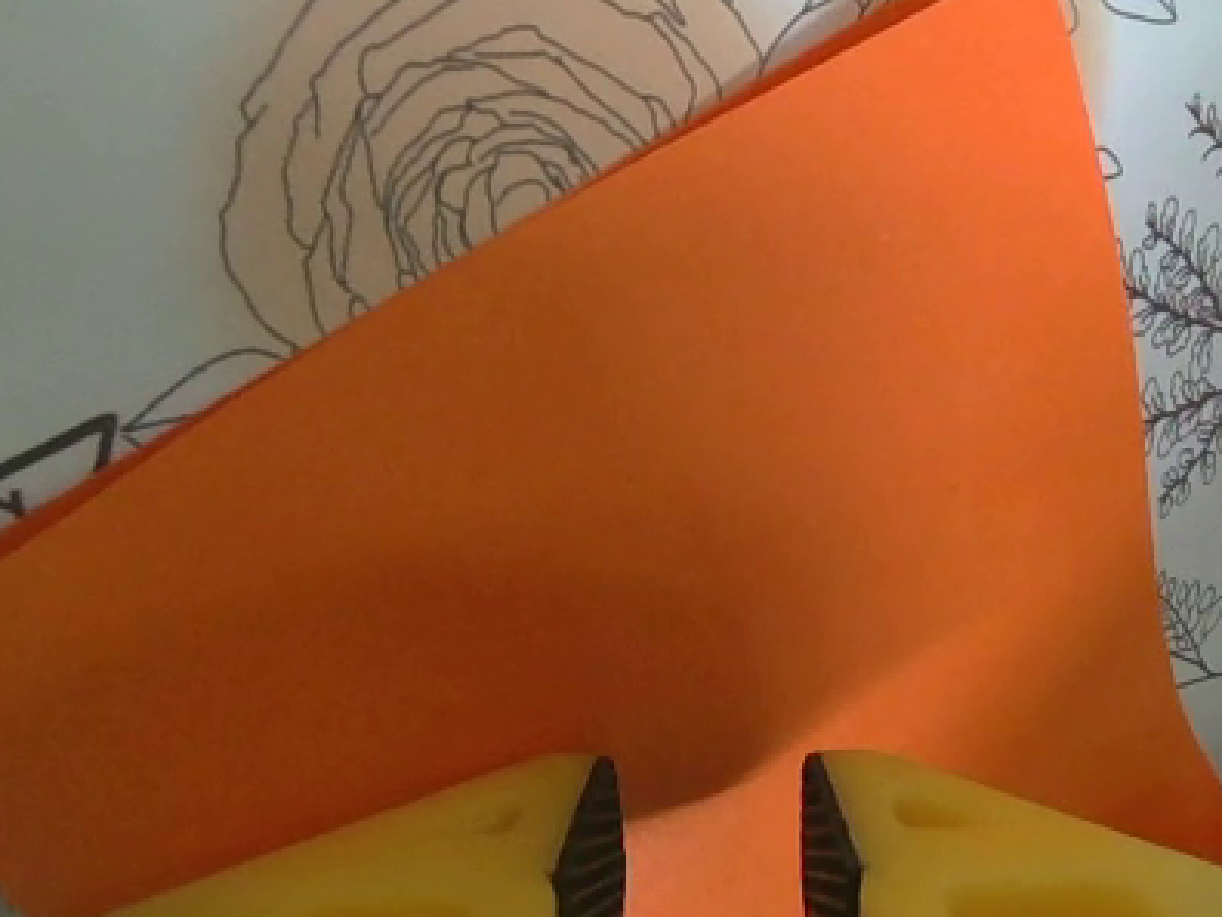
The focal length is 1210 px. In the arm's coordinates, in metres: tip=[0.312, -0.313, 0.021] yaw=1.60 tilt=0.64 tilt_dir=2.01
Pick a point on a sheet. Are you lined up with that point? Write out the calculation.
Sheet: at (615, 517)
Spot straight below the gripper: (681, 780)
Offset right in the image: about -0.006 m
Offset up in the image: about 0.023 m
Image right, in the arm's axes = (cos(yaw), sin(yaw)) = (cos(1.60), sin(1.60)) = (-0.029, 1.000)
Image up, in the arm's axes = (-sin(yaw), cos(yaw)) = (-1.000, -0.029)
Move = offset right * image right + offset up * image up = -0.006 * (-0.029, 1.000) + 0.023 * (-1.000, -0.029) = (-0.023, -0.007) m
Target = tip + move = (0.312, -0.313) + (-0.023, -0.007) = (0.289, -0.320) m
Length of the move = sqrt((-0.023)^2 + (-0.007)^2) = 0.024 m
Lined up (within 0.02 m)? 0.024 >= 0.02, so no
